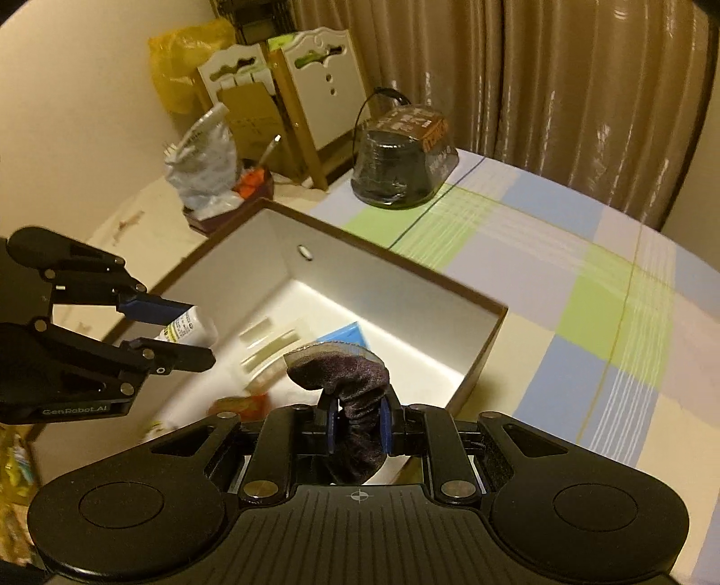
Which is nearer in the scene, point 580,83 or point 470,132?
point 580,83

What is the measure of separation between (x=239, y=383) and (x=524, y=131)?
4.608 feet

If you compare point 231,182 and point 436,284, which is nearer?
point 436,284

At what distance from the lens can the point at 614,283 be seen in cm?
32.1

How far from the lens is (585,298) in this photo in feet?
1.042

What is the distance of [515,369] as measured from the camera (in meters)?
0.287

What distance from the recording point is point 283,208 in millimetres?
290

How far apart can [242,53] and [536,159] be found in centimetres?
129.4

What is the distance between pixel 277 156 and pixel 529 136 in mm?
1016

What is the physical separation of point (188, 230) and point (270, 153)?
37.0cm

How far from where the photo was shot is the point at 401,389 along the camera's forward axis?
11.52 inches

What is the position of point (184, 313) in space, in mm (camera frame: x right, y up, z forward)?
(-107, -1, 188)

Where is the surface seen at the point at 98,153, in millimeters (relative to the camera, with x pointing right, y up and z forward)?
(-1086, 663, 976)

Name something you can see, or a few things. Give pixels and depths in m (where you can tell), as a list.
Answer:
- dark cloth (348, 383): 0.111 m
- blue tube (344, 336)

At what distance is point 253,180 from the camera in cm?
93.8

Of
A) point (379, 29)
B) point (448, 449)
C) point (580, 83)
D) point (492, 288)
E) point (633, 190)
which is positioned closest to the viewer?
point (448, 449)

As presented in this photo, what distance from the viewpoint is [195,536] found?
0.135 feet

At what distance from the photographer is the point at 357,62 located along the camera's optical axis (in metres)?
0.943
